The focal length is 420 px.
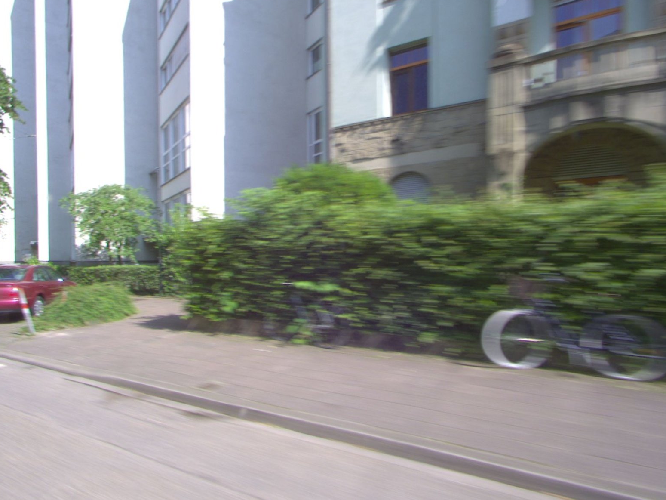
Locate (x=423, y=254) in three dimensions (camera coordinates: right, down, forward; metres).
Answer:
(1.27, 0.07, 6.06)

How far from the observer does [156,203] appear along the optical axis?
2285cm

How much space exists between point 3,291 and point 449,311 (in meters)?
10.2

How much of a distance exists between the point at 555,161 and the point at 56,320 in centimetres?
1194

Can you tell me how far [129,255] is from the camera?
2197cm

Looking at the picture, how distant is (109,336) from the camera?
7830 mm

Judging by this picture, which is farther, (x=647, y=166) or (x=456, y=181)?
(x=456, y=181)

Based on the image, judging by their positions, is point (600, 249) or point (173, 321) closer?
point (600, 249)

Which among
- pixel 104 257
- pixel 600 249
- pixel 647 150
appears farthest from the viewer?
pixel 104 257

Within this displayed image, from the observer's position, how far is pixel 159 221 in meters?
19.1

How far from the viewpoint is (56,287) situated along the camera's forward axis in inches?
454

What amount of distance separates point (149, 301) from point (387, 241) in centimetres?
1079

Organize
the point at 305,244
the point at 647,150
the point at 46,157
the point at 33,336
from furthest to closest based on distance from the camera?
1. the point at 46,157
2. the point at 647,150
3. the point at 33,336
4. the point at 305,244

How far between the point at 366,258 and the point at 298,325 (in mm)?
1454

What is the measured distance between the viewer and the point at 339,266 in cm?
671

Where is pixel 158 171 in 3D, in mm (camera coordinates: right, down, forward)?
(-9152, -3953, 21738)

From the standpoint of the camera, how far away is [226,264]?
7775 mm

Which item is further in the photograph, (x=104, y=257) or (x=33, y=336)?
(x=104, y=257)

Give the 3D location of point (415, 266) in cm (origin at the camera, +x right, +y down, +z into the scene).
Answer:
(116, 23, 610)

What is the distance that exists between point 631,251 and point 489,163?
6.86m

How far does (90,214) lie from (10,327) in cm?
960

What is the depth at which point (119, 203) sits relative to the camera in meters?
18.4

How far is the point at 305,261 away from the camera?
23.0 feet
